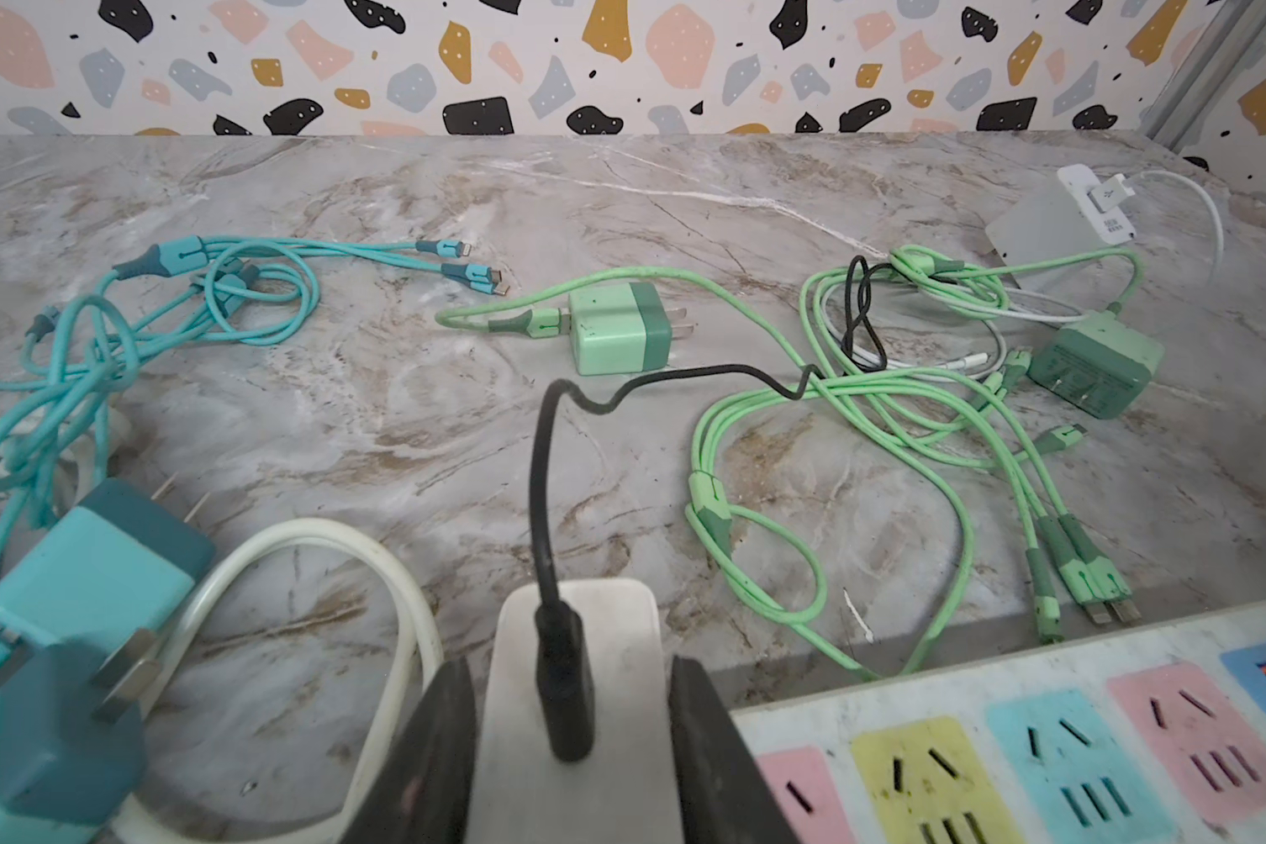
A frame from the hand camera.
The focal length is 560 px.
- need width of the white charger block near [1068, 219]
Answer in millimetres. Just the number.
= 41
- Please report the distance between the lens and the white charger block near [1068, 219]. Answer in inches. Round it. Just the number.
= 13
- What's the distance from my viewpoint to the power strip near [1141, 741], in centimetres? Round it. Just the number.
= 16
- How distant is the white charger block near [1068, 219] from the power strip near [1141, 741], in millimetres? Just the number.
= 270
